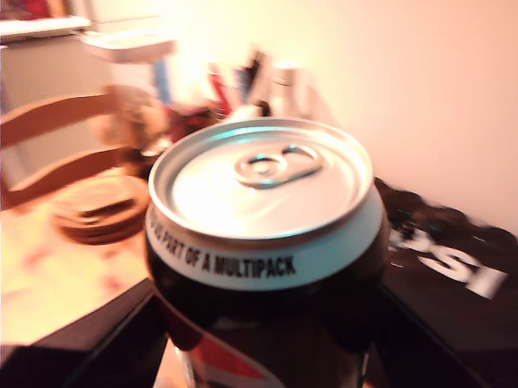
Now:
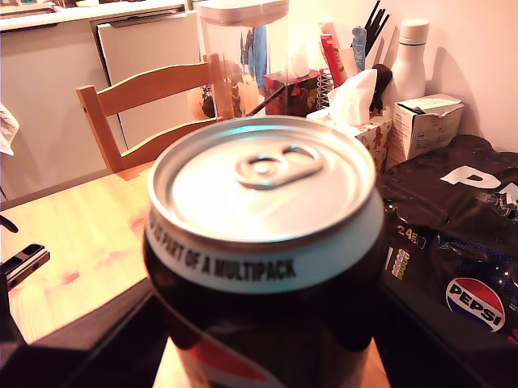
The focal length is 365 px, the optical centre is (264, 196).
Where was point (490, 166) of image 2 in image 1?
hidden
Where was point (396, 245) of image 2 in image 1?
hidden
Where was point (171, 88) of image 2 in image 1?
[69, 119]
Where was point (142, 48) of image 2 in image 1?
[43, 70]
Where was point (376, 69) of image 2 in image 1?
[260, 104]
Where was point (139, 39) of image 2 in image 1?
[40, 61]
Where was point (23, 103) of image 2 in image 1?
out of view
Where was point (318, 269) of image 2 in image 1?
moved
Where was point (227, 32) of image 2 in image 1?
[120, 69]
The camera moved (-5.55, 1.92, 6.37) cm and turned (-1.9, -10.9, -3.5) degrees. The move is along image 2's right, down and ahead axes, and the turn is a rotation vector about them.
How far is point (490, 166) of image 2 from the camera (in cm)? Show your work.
Same point in image 1: hidden, so can't triangulate
Estimated depth ~ 48.7 cm
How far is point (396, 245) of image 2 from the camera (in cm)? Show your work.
Same point in image 1: hidden, so can't triangulate
Estimated depth ~ 43.4 cm
